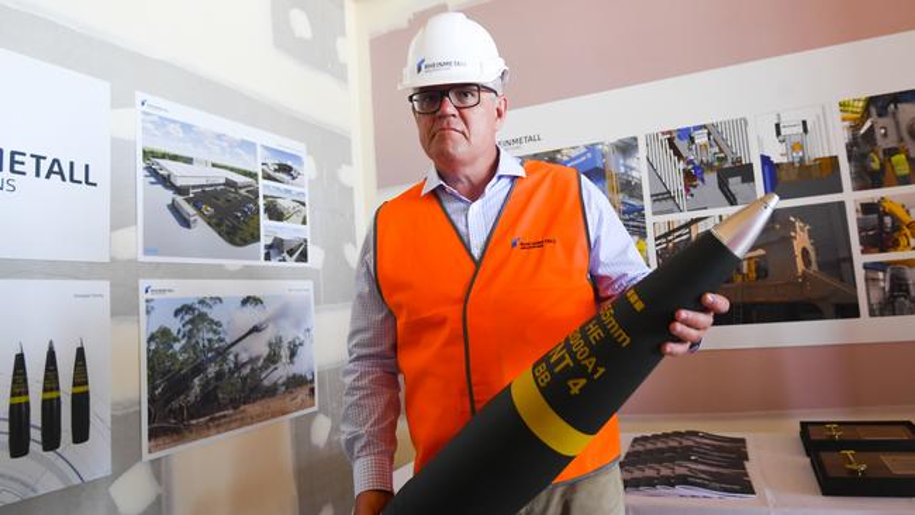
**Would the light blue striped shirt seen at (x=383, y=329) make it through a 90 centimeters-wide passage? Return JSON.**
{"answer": true}

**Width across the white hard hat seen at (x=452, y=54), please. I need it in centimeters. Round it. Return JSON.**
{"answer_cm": 20}

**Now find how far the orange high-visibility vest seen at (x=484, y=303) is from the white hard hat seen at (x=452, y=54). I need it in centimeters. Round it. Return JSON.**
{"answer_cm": 57}

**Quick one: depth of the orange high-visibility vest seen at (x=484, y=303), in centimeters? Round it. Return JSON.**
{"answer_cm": 132}

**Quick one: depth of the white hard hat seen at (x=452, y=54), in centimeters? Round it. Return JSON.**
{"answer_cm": 148}

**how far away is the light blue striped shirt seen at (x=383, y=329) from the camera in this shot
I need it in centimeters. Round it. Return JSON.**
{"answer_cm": 151}

